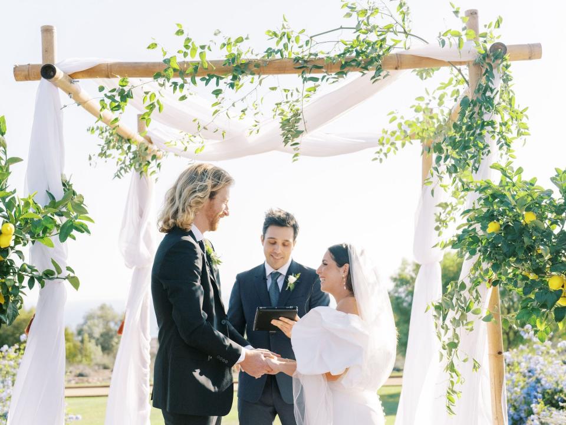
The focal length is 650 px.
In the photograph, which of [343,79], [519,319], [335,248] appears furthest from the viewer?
[343,79]

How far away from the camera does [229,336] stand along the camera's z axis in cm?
394

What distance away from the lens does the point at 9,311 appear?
10.9ft

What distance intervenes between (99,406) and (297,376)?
6.15 metres

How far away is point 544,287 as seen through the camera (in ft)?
9.99

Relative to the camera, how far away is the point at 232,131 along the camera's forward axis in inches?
189

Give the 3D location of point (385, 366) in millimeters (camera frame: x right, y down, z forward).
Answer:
(543, 815, 3426)

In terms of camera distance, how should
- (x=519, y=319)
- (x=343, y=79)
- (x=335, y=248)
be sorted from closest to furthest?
(x=519, y=319)
(x=335, y=248)
(x=343, y=79)

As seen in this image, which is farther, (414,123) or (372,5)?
(414,123)

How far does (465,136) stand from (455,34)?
0.60m

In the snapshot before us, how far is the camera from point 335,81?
380 centimetres

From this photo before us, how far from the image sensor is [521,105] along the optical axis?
3932 millimetres

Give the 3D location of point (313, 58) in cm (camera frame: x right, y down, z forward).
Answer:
(18, -92, 389)

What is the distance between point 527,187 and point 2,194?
8.37ft

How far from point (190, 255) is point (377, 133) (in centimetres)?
252

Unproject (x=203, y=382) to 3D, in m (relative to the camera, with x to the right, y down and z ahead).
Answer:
(-0.41, 0.89, 3.37)

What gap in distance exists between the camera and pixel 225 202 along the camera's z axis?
3652mm

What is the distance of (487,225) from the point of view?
3.13 metres

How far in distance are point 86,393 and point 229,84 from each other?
7.66m

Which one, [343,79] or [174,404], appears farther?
[343,79]

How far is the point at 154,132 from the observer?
5.31 m

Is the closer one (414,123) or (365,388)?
(365,388)

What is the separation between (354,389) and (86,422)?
17.3 ft
